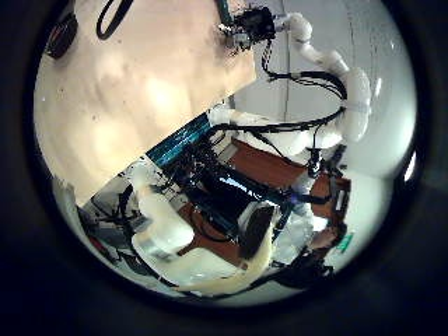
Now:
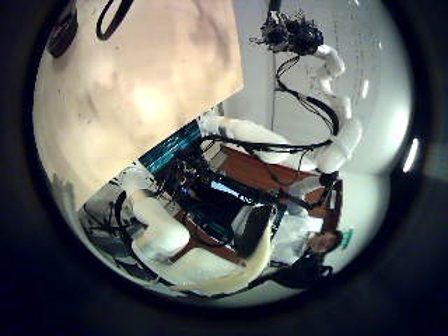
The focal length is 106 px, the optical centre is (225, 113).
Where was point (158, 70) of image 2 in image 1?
[164, 62]
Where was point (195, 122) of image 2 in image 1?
[205, 115]
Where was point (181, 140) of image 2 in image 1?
[190, 133]
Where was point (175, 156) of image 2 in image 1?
[184, 150]
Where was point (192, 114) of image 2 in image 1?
[203, 104]
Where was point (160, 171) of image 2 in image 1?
[168, 165]
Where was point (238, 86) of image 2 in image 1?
[250, 77]
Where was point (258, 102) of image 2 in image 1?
[270, 95]
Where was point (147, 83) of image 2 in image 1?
[153, 76]
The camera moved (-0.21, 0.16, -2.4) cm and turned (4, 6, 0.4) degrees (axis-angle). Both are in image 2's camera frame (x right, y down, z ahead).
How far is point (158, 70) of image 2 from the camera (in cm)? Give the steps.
Match in image 1: (164, 62)
Lens distortion: too large to triangulate
Depth by eye ≈ 30.1 cm
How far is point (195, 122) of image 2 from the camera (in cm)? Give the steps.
Match in image 1: (205, 115)
Lens distortion: small
Without the rotation = (205, 115) rotated by (-4, -6, -0.4) degrees = (193, 123)
Disparity in x = 193 - 195 = -2 px, too small to triangulate
Depth by eye ≈ 52.0 cm
